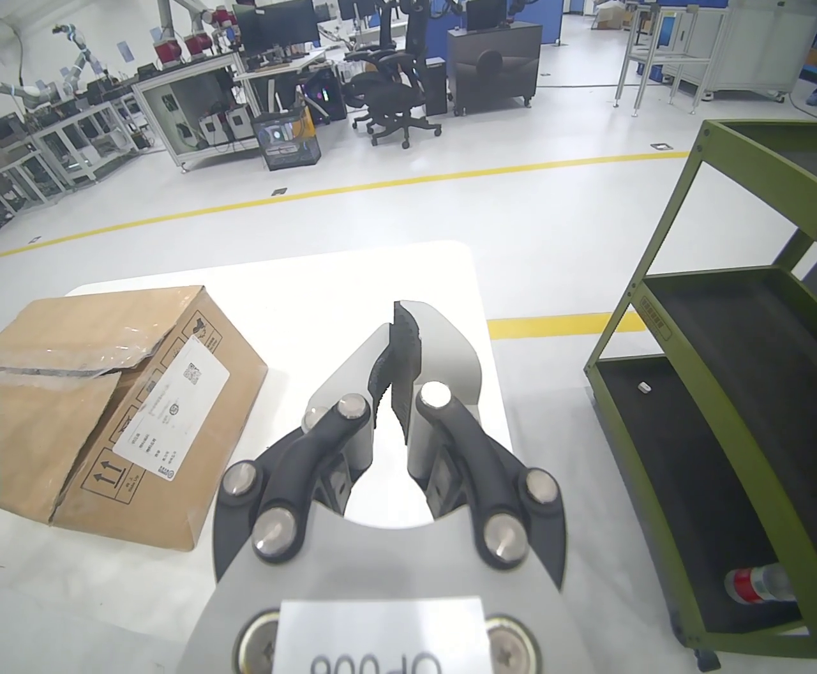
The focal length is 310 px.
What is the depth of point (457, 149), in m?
2.439
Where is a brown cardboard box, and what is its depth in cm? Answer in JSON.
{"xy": [80, 364], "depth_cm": 28.0}
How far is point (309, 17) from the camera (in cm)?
257.3
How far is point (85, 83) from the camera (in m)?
3.435
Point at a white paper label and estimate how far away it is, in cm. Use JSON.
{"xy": [160, 434], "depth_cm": 28.1}
